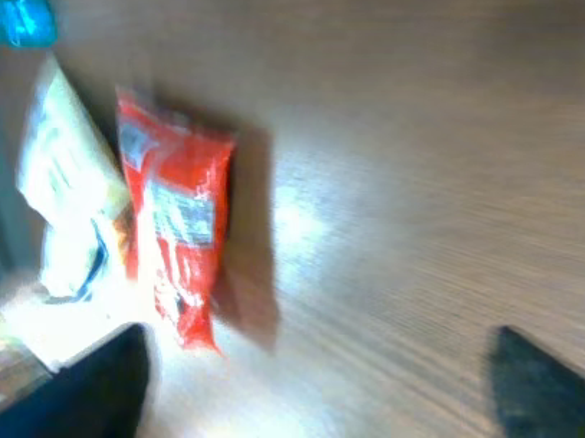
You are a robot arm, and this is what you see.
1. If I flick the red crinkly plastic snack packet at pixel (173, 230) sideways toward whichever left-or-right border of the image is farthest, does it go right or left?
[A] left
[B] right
[B]
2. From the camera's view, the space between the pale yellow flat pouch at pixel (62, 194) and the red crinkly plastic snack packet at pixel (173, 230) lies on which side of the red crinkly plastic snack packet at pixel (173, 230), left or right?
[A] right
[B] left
[B]
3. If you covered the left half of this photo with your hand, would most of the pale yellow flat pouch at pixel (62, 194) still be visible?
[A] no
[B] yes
[A]
